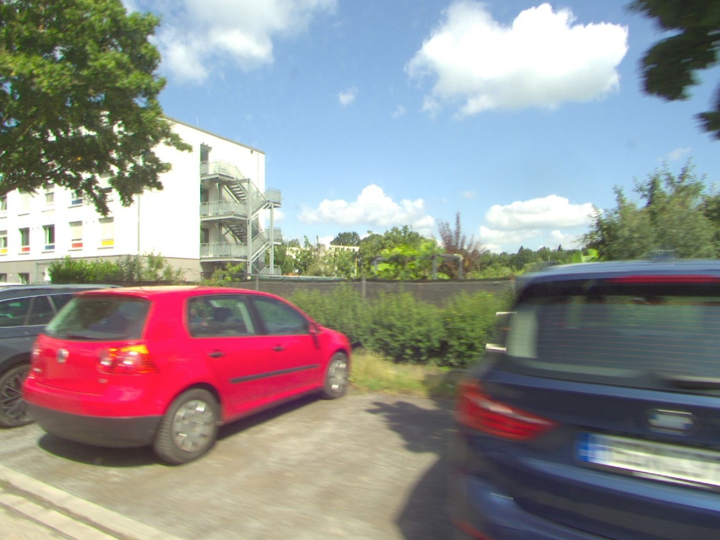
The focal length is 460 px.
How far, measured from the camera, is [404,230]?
2742 cm

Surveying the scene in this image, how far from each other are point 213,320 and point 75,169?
29.2 ft

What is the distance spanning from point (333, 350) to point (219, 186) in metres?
30.9

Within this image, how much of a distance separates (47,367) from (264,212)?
118 ft

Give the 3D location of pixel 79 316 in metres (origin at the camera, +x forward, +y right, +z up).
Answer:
(4.32, -2.70, -0.42)

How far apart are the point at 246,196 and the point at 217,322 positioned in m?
31.3

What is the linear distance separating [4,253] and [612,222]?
41.0m

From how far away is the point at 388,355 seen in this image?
913 centimetres

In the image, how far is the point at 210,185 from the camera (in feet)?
110

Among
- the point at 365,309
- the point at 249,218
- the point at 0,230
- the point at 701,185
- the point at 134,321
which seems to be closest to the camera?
the point at 134,321

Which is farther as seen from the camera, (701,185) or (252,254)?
(252,254)

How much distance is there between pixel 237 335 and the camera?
4772 mm

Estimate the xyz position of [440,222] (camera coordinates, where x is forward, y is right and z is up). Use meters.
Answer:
(14.96, 2.54, 1.44)

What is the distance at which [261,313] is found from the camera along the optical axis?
4868 mm

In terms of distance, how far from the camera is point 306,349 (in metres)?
5.46

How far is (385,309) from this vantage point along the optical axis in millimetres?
9316

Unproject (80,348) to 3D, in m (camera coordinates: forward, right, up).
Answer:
(3.64, -2.28, -0.62)

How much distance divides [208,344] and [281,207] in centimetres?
3253

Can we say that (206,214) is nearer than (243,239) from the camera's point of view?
Yes

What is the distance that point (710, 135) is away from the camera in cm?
450

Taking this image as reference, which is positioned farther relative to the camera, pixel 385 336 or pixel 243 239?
pixel 243 239

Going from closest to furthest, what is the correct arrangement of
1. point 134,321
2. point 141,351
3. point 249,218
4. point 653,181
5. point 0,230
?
point 141,351, point 134,321, point 653,181, point 249,218, point 0,230

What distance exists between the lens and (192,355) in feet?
12.9
